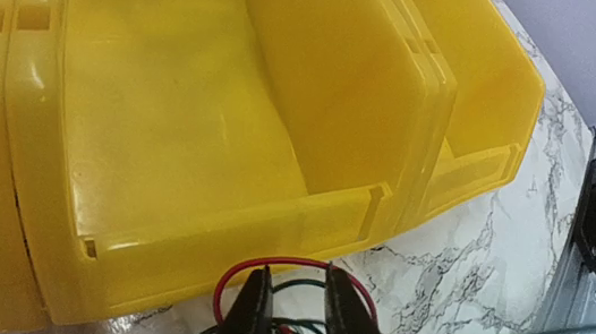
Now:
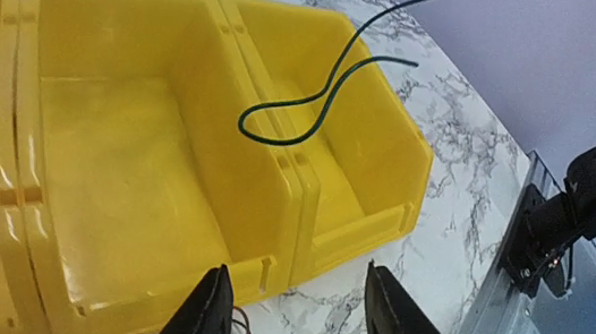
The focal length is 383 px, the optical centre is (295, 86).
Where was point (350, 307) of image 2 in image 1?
[442, 270]
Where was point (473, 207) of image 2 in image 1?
[549, 171]
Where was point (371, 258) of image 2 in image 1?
[461, 212]
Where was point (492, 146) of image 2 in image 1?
[560, 112]
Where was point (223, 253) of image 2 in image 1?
[301, 186]
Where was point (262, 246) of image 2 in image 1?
[366, 172]
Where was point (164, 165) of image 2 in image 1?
[226, 67]
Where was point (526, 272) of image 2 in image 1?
out of view
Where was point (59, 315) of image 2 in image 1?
[50, 252]
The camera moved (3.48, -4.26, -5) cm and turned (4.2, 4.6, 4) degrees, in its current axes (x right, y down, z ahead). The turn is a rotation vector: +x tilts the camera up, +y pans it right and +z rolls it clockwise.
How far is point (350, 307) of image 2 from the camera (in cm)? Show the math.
In image 1: (442, 270)
Lens distortion: too large to triangulate
Depth ≈ 22.9 cm
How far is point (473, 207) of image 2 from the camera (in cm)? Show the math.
In image 1: (549, 171)
Lens distortion: too large to triangulate
Depth ≈ 37.0 cm
